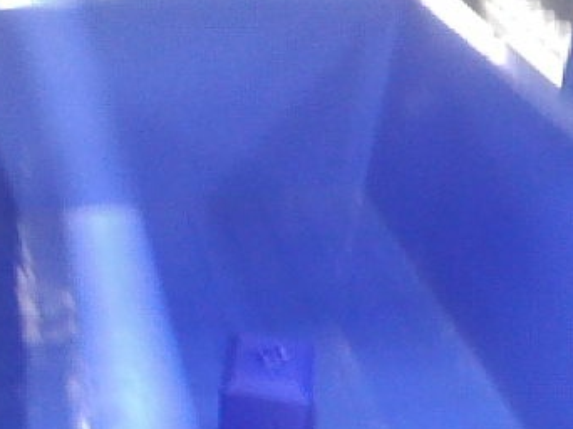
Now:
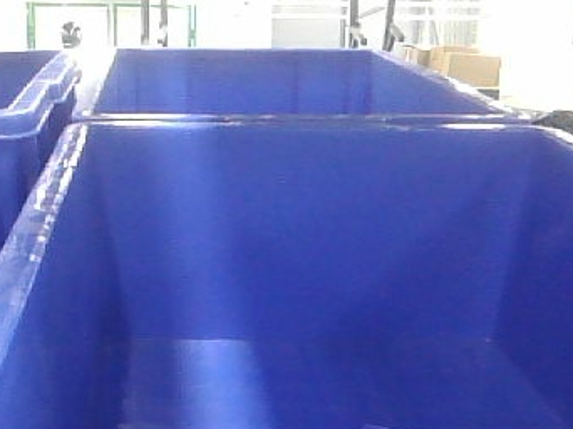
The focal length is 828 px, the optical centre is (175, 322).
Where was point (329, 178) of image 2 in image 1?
[205, 45]
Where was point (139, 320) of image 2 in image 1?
[26, 197]
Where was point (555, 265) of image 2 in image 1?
[418, 129]
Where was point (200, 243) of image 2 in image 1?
[80, 118]
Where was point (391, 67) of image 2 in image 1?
out of view
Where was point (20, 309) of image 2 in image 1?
out of view
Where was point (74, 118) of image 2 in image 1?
out of view
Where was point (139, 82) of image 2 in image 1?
out of view
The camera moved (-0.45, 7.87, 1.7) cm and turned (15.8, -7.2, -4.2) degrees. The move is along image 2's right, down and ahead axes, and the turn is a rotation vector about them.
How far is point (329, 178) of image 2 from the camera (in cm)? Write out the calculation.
In image 1: (205, 45)
Lens distortion: small
With the camera's turn undone = (205, 45) rotated by (-15.8, 7.2, 4.2) degrees = (318, 288)
Parallax in y = 288 - 178 = 110 px
Pixels from centre = 288 - 322 = -34 px
Depth = (focal length × move down - pixels from centre × move ahead) / parallax = (828 × 7.87 - (-34) × 1.7) / 110 = (6516.36 - (-57.8)) / 110 = 6574.16 / 110 = 59.8 cm
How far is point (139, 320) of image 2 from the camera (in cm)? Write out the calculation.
In image 1: (26, 197)
Lens distortion: small
With the camera's turn undone = (26, 197) rotated by (-15.8, 7.2, 4.2) degrees = (134, 420)
Parallax in y = 420 - 320 = 100 px
Pixels from centre = 420 - 322 = 98 px
Depth = (focal length × move down - pixels from centre × move ahead) / parallax = (828 × 7.87 - 98 × 1.7) / 100 = (6516.36 - 166.6) / 100 = 6349.76 / 100 = 63.5 cm
